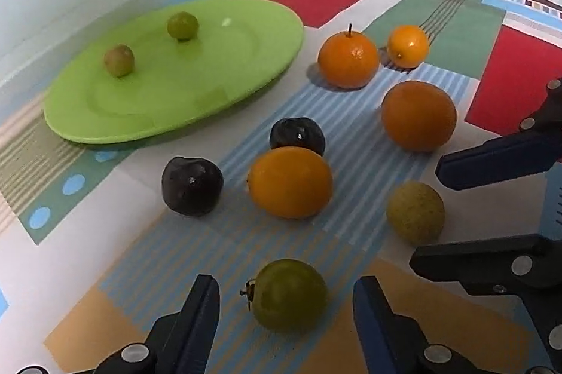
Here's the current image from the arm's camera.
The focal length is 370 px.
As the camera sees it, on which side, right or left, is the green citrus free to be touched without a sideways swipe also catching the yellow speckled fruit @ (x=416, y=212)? left
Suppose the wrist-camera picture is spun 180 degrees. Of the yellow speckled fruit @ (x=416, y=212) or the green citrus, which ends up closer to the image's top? the green citrus
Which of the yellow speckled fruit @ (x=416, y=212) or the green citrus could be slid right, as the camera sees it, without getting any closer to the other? the yellow speckled fruit
